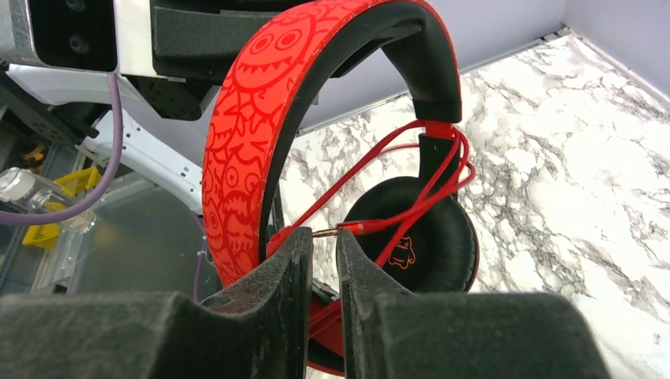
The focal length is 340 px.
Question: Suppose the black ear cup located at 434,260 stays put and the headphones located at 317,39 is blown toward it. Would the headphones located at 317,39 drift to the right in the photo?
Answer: Yes.

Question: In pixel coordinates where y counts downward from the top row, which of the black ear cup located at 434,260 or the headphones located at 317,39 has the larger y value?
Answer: The black ear cup.

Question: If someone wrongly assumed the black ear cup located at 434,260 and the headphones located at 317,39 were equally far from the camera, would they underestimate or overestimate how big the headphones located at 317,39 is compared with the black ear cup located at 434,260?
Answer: Overestimate.

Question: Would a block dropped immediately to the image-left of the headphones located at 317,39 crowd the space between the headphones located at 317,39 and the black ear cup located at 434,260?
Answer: No.

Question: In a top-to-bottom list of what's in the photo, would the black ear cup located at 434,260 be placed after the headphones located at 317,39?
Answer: Yes.

